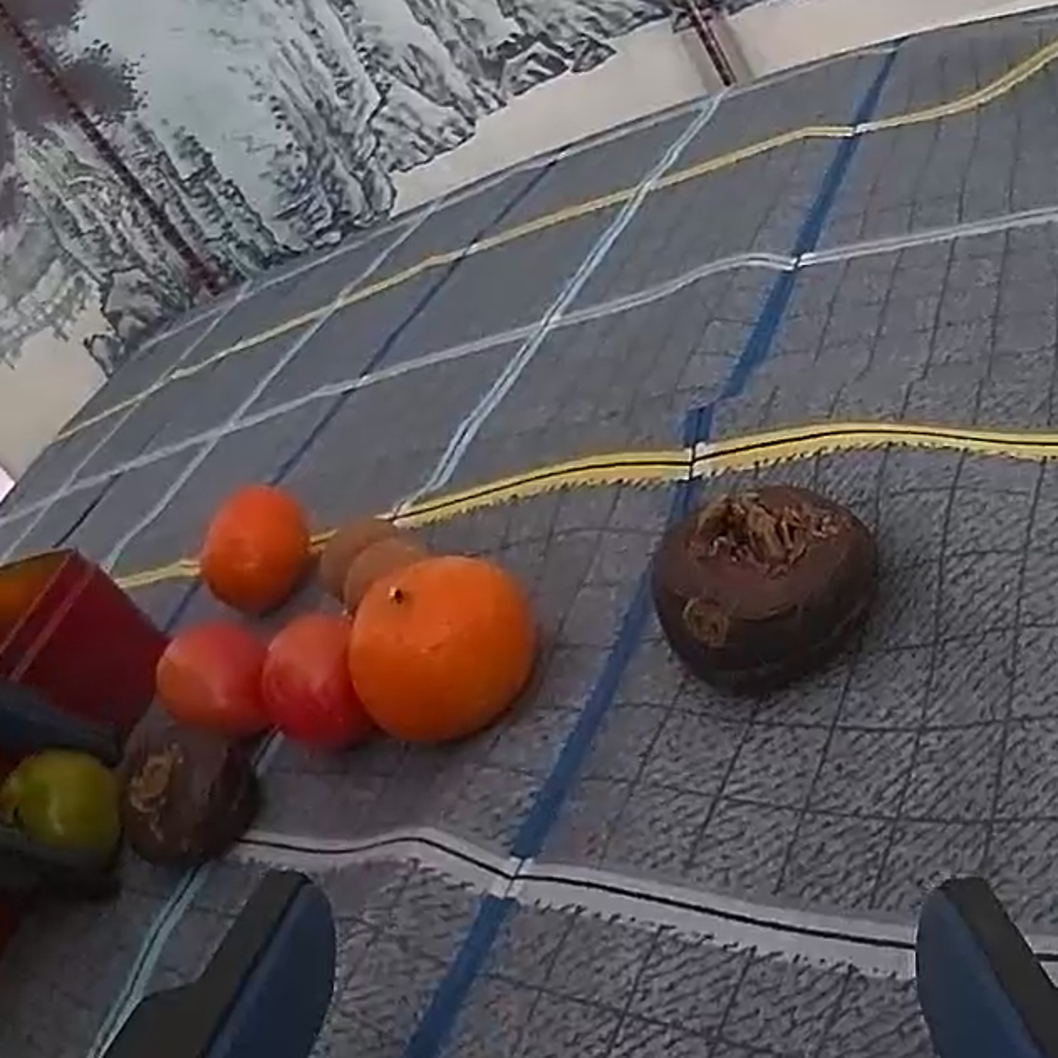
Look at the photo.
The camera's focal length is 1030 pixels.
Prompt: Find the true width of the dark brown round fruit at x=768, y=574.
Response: Around 4.1 centimetres

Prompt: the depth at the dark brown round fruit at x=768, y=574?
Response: Around 17.5 centimetres

